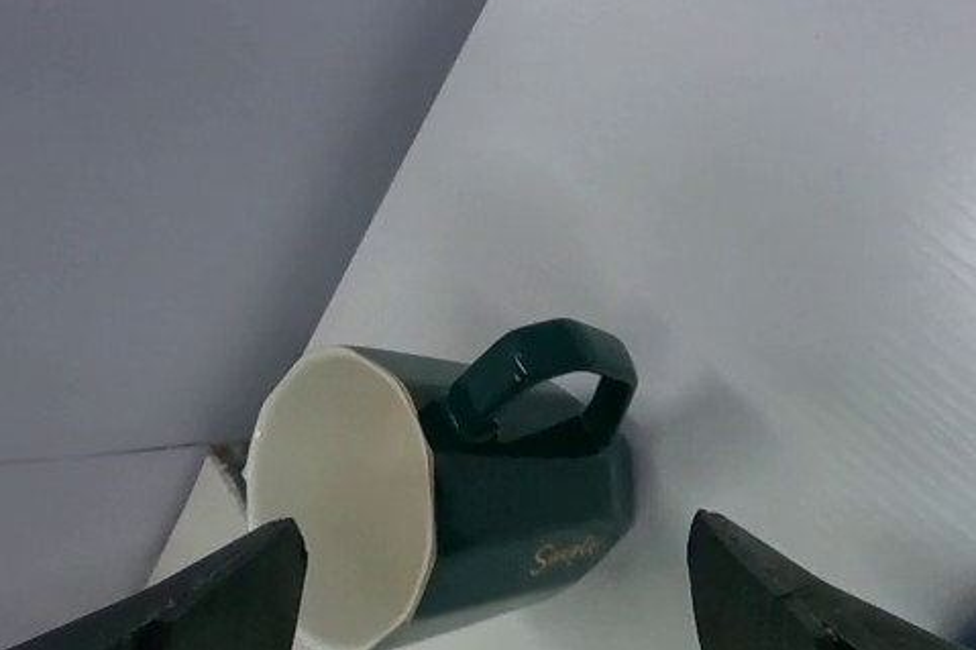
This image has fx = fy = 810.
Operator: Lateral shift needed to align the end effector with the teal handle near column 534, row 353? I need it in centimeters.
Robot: right by 0.8cm
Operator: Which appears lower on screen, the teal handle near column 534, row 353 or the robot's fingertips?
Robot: the robot's fingertips
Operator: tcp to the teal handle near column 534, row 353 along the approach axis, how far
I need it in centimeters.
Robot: 5.6cm
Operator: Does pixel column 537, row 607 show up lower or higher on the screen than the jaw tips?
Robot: lower
